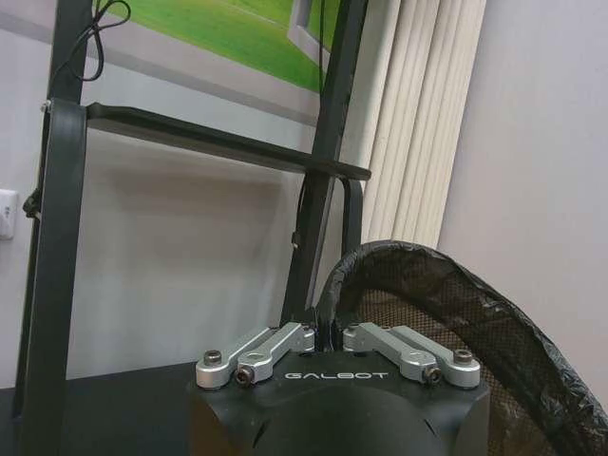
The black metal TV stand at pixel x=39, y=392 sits 0.446 metres from the camera.
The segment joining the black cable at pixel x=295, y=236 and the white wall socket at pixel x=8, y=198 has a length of 0.534 metres.
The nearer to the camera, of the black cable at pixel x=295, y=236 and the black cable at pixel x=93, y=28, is the black cable at pixel x=93, y=28.
